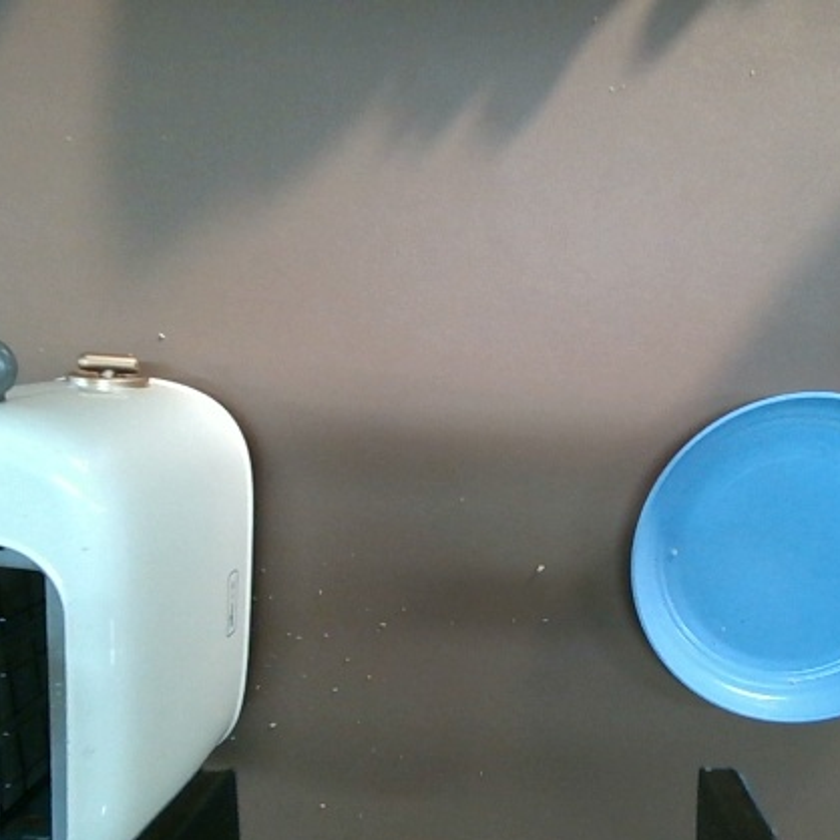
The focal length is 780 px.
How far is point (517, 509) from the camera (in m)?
0.468
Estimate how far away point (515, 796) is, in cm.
50.8
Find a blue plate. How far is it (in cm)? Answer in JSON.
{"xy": [804, 543], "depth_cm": 46.6}
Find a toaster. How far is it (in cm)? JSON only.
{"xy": [77, 507], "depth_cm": 30.0}
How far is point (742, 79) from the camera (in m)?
0.418
